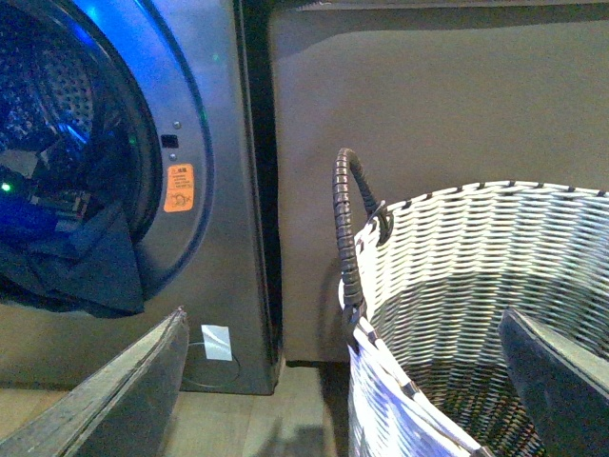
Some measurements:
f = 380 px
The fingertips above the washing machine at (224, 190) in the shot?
No
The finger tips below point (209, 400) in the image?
No
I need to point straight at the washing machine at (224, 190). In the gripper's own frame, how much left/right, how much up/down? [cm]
Left by 10.5 cm / down by 11.2 cm
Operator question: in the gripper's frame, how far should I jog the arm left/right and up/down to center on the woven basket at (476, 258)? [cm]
Right by 20.2 cm / down by 19.0 cm
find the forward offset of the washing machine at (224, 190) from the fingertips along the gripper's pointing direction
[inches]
13.4 in
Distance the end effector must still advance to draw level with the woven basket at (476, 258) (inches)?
12.3 in
